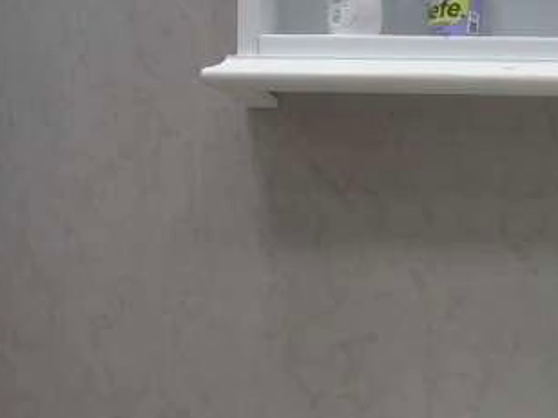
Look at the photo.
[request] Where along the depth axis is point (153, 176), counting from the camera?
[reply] approximately 68.0 cm
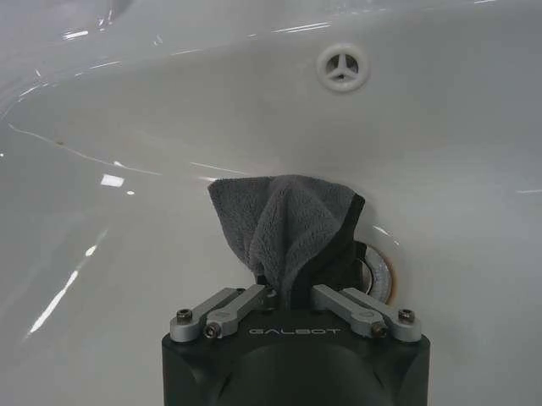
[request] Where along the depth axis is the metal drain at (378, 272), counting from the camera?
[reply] approximately 21.4 cm
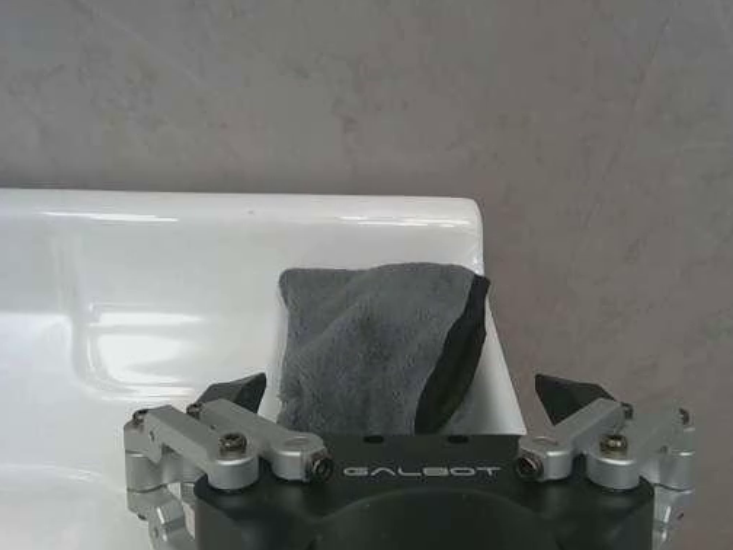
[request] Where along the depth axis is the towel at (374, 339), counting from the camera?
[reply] approximately 23.6 cm
